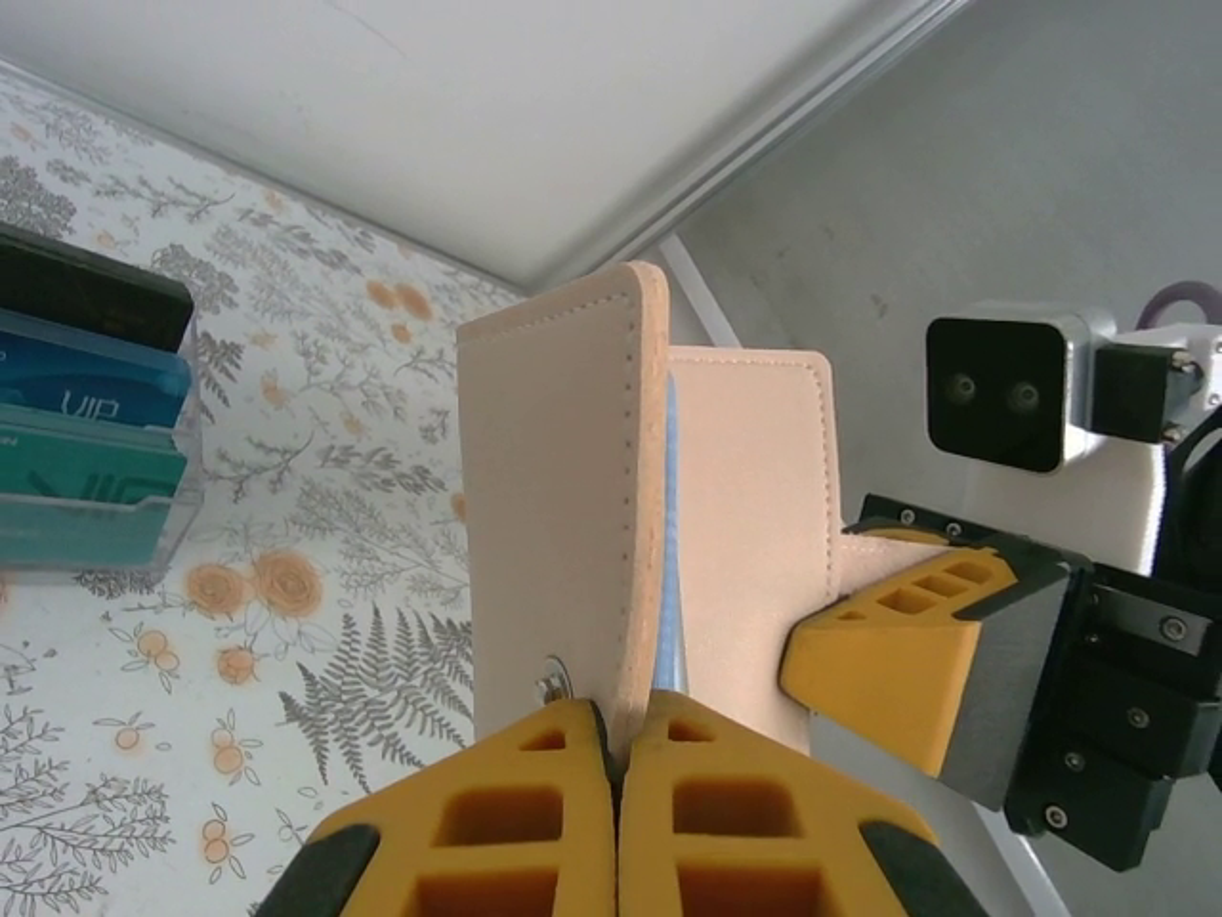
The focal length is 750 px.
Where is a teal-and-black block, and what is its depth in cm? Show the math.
Location: (86, 430)
Opposite edges: (100, 256), (100, 568)
Apparent span = 568 − 256 = 312 px
Physical span ≈ 13.2 cm
Depth = focal length × physical span ÷ apparent span = 750 × 13.2 ÷ 312 = 31.7 cm
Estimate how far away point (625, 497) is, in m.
0.087
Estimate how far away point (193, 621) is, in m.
0.349
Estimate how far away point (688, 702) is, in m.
0.087
